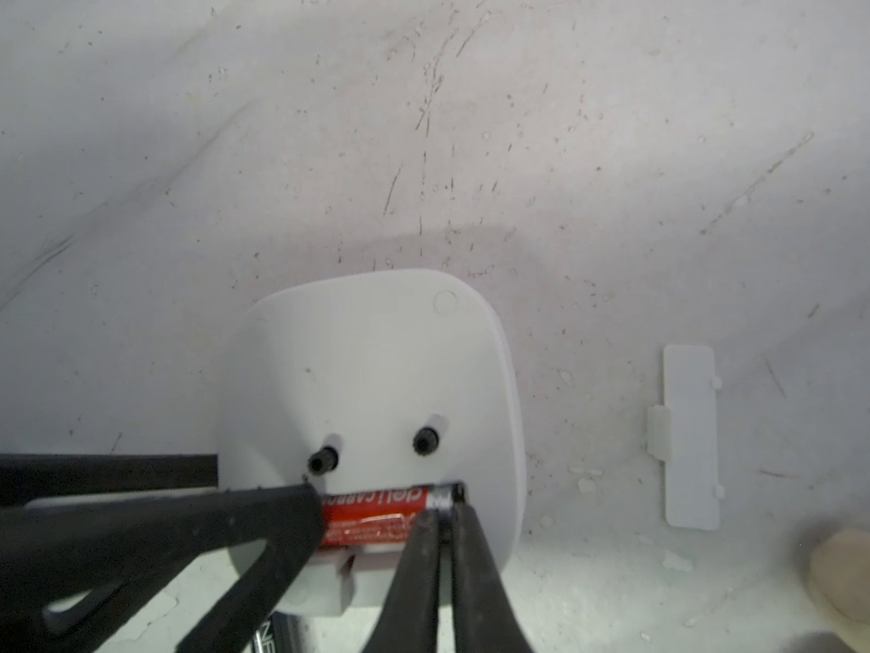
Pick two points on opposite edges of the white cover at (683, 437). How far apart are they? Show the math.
Real size ~ 2.4 cm
Opposite edges: (646, 438), (717, 437)
Apparent size = sqrt((717 - 646)**2 + (438 - 437)**2) = 71 px
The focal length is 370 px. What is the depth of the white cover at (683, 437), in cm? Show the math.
Distance from the camera = focal length * real size / apparent size = 370 * 2.4 / 71 = 12.5 cm
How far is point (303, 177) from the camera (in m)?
0.162
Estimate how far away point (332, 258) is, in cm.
15.5
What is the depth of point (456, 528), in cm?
8.5
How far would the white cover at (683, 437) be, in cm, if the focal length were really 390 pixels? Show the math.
Distance from the camera = focal length * real size / apparent size = 390 * 2.4 / 71 = 13.2 cm
